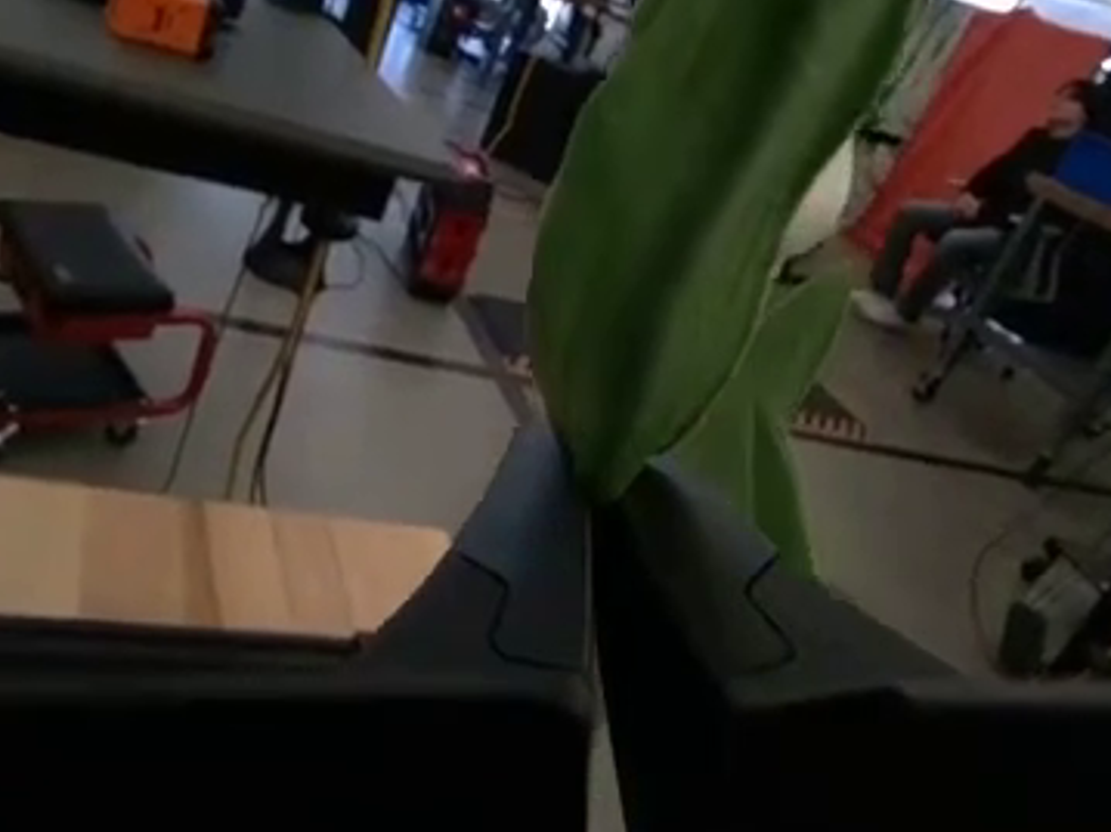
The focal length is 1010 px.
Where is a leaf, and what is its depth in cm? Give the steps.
Location: (725, 106)
Opposite edges: (634, 35), (849, 138)
Span in the image = sqrt((849 - 634)**2 + (138 - 35)**2) = 238 px
Physical span ~ 2.0 cm
Distance from the camera = focal length * physical span / span in the image = 1010 * 2.0 / 238 = 8.5 cm
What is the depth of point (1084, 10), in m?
4.792
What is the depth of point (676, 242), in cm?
8.6
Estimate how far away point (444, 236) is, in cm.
308.0
